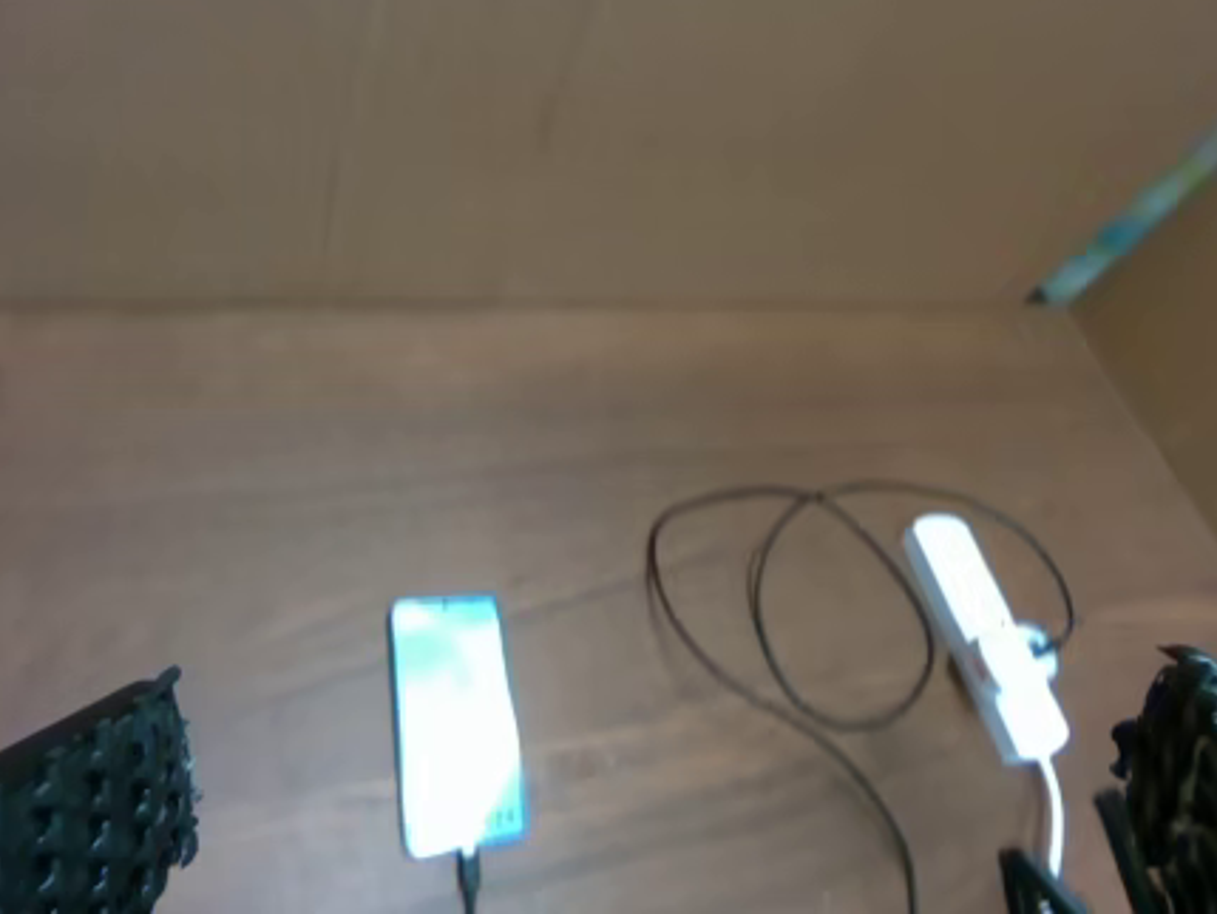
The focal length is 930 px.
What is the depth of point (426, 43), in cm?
57.4
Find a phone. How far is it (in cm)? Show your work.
Location: (452, 691)
Endpoints: (439, 598), (467, 849)
Span in the image = sqrt((467 - 439)^2 + (849 - 598)^2) = 253 px
Real span: about 16.0 cm
Distance from the camera = focal length * real span / span in the image = 930 * 16.0 / 253 = 58.8 cm
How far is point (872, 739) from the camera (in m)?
0.701
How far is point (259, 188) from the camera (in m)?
0.624
